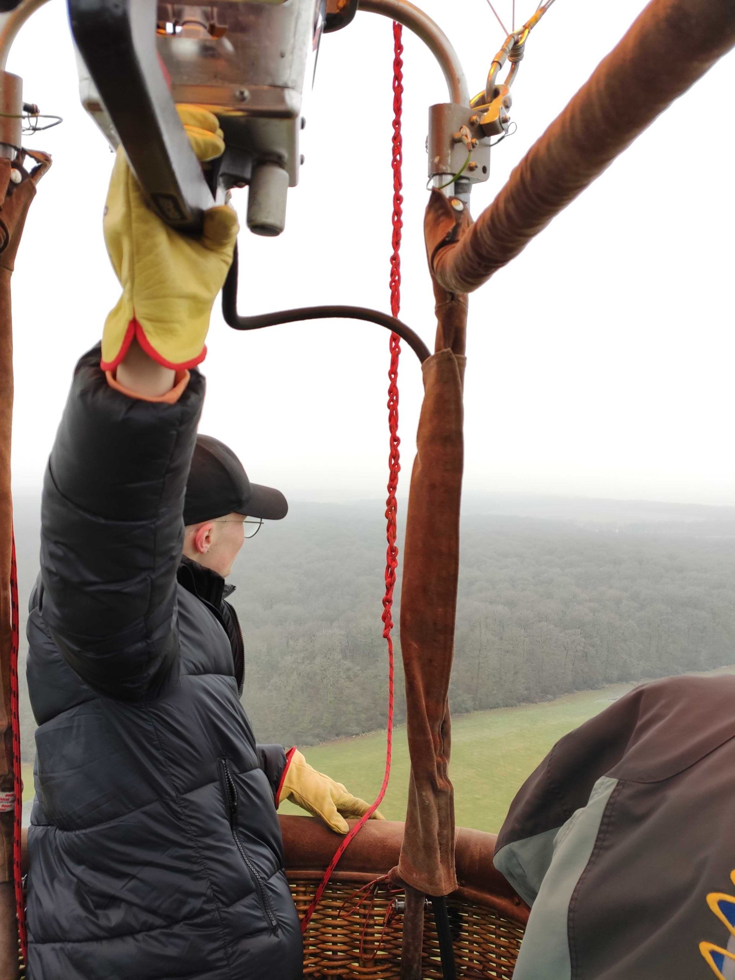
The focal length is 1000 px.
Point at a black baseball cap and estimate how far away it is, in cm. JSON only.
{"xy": [226, 487], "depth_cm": 161.7}
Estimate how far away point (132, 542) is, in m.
1.093
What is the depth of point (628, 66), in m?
0.902
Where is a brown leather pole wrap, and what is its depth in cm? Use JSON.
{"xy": [432, 603], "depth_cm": 160.6}
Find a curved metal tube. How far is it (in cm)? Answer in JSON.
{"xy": [312, 315], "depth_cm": 138.9}
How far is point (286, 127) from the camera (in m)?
0.998
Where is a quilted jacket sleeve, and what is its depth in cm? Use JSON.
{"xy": [118, 531], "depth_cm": 108.2}
